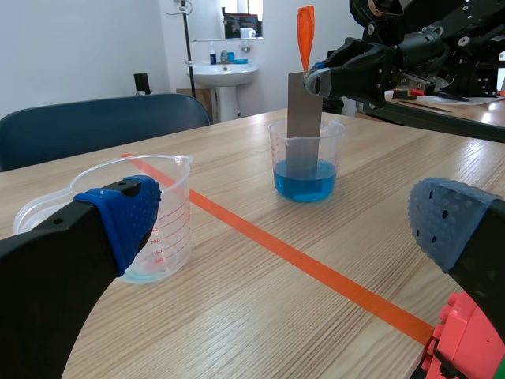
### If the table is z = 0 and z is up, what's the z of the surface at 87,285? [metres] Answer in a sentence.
Its height is 0.128 meters.

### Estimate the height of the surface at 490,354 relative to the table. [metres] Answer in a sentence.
Its height is 0.025 meters.

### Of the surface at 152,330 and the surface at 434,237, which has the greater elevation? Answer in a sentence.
It's the surface at 434,237.

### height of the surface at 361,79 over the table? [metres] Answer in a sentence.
It's 0.142 meters up.

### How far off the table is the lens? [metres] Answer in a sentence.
It's 0.182 meters up.

